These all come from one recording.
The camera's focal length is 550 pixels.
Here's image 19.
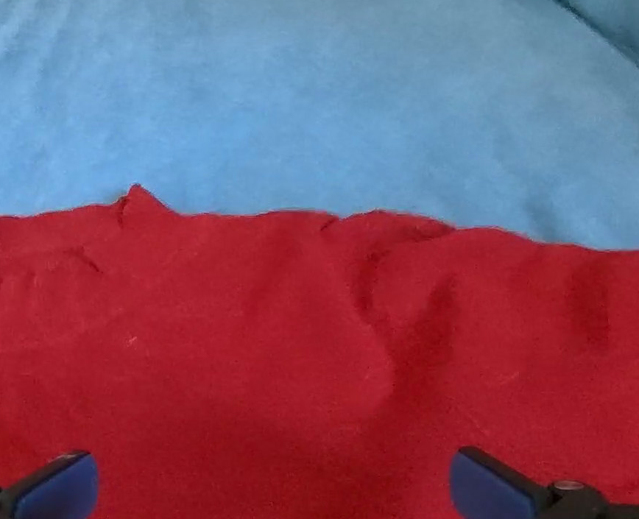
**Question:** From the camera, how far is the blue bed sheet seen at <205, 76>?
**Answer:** 38.9 centimetres

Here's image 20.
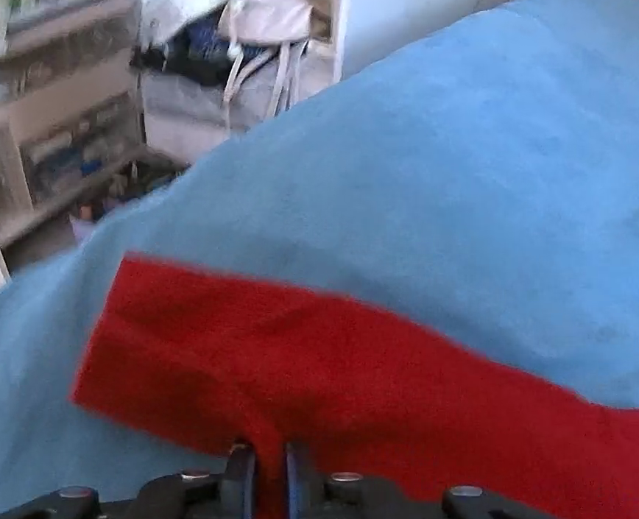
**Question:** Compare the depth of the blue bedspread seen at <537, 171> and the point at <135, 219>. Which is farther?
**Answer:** the blue bedspread seen at <537, 171>

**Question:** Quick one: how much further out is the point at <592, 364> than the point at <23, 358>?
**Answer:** 3.9 centimetres

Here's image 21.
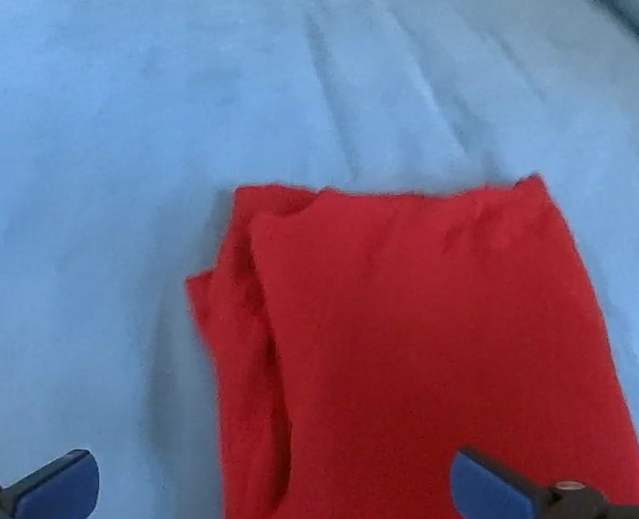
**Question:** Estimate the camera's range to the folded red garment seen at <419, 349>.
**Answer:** 25.7 centimetres

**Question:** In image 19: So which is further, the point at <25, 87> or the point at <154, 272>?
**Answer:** the point at <25, 87>

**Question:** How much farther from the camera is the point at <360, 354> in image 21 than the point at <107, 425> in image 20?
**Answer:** 7.5 centimetres

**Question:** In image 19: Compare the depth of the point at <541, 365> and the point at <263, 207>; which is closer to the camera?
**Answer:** the point at <541, 365>

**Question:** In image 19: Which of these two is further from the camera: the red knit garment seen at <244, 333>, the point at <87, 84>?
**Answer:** the point at <87, 84>

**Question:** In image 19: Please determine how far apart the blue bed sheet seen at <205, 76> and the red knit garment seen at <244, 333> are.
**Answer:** 25.2 centimetres

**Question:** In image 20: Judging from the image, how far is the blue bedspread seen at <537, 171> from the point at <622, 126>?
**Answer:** 17.0 centimetres

